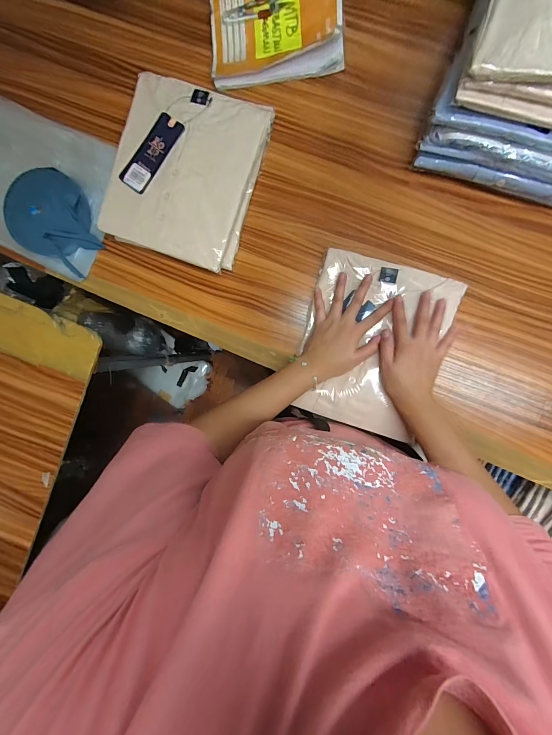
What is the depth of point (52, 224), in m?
0.50
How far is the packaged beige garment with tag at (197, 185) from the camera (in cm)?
49.6
